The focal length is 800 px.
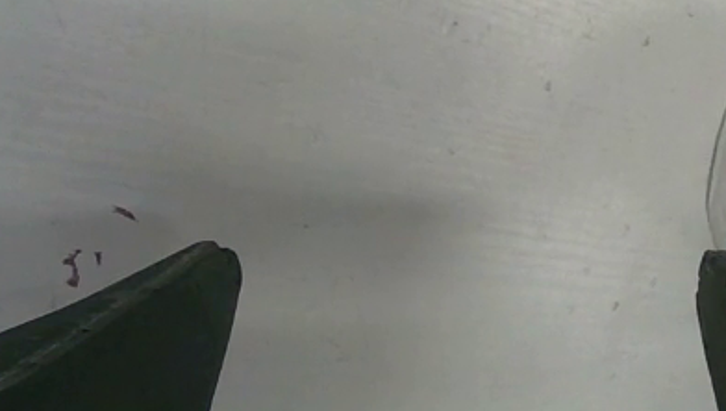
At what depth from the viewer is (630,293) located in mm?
268

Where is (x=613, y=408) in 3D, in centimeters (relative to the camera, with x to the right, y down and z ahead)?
(9.0, 7.3, 28.0)

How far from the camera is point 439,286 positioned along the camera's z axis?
235 mm

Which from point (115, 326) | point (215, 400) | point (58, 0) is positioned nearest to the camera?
point (115, 326)

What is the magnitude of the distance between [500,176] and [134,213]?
3.95 inches

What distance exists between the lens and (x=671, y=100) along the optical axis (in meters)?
0.25

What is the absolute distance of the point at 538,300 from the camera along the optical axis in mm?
251

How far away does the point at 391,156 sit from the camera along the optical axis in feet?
0.71

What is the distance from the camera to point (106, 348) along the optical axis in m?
0.11

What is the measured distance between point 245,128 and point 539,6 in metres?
0.09

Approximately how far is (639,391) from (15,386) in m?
0.24

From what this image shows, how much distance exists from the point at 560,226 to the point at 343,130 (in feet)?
0.27

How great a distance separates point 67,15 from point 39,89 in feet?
0.05

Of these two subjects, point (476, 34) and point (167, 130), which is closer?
point (167, 130)

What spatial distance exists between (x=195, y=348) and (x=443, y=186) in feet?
0.34

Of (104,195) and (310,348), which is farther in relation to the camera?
(310,348)

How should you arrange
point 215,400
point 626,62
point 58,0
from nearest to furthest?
1. point 58,0
2. point 215,400
3. point 626,62

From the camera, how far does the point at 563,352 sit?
0.859 feet

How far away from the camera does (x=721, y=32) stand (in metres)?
0.25

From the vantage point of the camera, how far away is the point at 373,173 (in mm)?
216

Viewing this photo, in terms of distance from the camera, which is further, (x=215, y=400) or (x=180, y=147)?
(x=215, y=400)

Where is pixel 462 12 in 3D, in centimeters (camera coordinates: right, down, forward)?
(2.7, -5.2, 21.3)

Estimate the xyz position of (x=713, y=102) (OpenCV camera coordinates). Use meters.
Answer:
(0.121, -0.035, 0.261)
